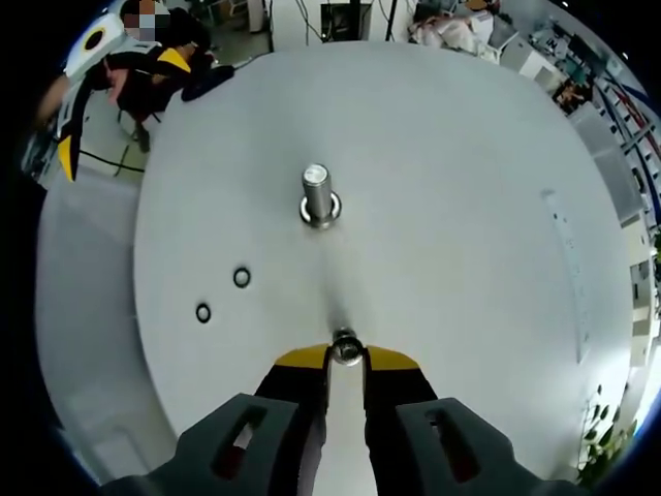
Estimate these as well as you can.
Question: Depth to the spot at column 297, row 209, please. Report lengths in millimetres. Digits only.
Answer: 196

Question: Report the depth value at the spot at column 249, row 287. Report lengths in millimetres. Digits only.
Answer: 177

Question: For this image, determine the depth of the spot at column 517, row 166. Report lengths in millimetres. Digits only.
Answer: 222

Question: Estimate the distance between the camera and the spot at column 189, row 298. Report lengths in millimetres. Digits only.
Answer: 173

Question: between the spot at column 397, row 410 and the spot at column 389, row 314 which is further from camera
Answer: spot at column 389, row 314

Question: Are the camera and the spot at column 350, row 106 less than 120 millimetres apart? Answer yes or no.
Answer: No.

